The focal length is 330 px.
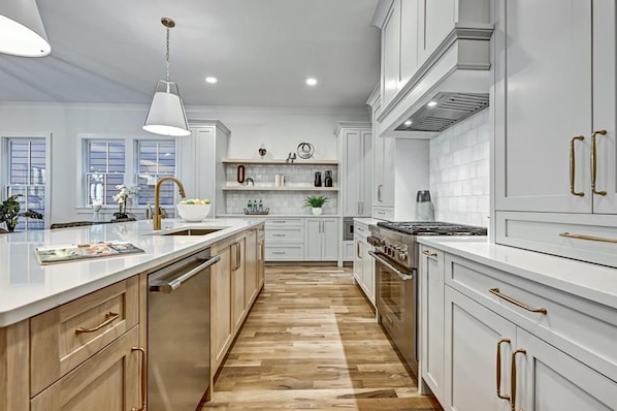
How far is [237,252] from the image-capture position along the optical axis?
7.83 ft

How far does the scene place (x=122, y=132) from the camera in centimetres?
611

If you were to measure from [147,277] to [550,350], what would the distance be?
1.18m

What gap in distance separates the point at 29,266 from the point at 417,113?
227 cm

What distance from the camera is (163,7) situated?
2.95 metres

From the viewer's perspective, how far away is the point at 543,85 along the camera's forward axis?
120 cm

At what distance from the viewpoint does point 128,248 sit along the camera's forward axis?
1218mm

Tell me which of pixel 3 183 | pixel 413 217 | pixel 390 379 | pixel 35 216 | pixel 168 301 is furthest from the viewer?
pixel 3 183

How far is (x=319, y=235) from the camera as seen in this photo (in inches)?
218

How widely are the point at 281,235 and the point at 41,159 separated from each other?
15.2ft

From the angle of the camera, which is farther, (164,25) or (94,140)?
(94,140)

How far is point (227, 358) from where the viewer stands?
2.23m

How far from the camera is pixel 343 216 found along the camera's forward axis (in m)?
5.46

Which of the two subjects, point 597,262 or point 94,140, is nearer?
point 597,262

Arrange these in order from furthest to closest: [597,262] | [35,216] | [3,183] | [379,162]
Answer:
[3,183] → [35,216] → [379,162] → [597,262]

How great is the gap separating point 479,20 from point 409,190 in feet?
5.98

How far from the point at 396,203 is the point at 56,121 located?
6325 mm

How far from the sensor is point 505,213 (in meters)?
1.45

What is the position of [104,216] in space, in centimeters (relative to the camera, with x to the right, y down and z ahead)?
(-373, 20, 610)

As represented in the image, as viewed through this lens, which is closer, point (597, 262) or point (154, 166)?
point (597, 262)

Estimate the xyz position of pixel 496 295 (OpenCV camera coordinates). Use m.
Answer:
(0.63, 0.30, 1.07)

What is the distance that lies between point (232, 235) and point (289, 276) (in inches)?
105

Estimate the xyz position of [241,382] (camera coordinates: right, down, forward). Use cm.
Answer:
(-39, 104, 194)
